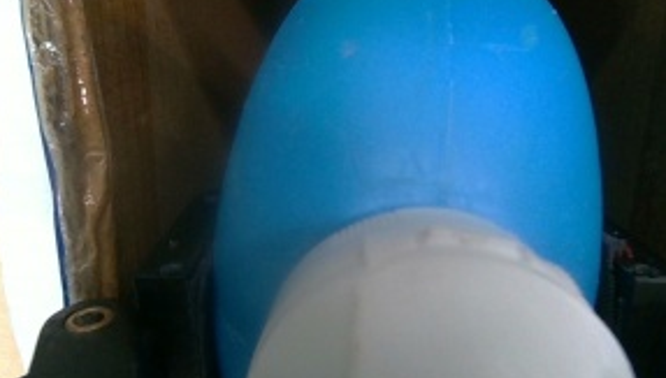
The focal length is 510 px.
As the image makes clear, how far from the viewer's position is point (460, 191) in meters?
0.069

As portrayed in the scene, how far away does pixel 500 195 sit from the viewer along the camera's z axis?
0.070 metres

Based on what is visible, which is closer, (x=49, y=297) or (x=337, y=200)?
(x=337, y=200)

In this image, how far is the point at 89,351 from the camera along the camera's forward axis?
0.205 feet

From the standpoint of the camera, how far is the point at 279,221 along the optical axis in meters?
0.072

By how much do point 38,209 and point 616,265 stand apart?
25.7 cm

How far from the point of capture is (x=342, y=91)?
70 mm

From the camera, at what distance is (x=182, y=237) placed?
0.083 meters

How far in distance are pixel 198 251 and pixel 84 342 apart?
0.021 m

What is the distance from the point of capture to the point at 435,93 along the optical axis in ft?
0.227

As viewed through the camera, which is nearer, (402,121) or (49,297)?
(402,121)

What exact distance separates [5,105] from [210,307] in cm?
22.0

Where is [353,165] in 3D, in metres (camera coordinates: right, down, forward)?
(0.003, -0.003, 0.069)

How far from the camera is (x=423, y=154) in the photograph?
68 millimetres

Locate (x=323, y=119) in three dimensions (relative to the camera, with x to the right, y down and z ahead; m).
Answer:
(-0.001, -0.010, 0.071)

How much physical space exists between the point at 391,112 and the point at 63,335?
0.052m

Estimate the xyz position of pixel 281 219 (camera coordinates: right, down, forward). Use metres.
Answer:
(-0.007, 0.004, 0.072)

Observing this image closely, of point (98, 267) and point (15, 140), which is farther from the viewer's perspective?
point (15, 140)

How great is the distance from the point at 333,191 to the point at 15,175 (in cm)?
23.9

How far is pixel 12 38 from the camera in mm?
234
